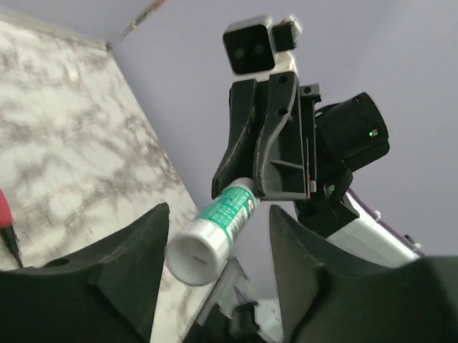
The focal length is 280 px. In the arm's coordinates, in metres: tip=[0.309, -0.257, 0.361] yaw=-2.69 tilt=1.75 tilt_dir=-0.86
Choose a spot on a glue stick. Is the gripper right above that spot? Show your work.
Glue stick: at (197, 251)
Where the gripper would land: (218, 210)
Offset right in the picture ≈ -0.020 m
Offset up in the picture ≈ -0.049 m
Picture right, in the arm's axes = (cos(yaw), sin(yaw)) = (cos(-2.69), sin(-2.69)) = (-0.900, -0.436)
Picture up, in the arm's axes = (-sin(yaw), cos(yaw)) = (0.436, -0.900)
Move = offset right × picture right + offset up × picture up = -0.020 × (-0.900, -0.436) + (-0.049) × (0.436, -0.900) = (-0.003, 0.053) m
Target = tip + move = (0.309, -0.257) + (-0.003, 0.053) = (0.306, -0.204) m
Distance to move = √((-0.003)² + 0.053²) = 0.053 m
Lined up (within 0.02 m)? 0.053 ≥ 0.02, so no
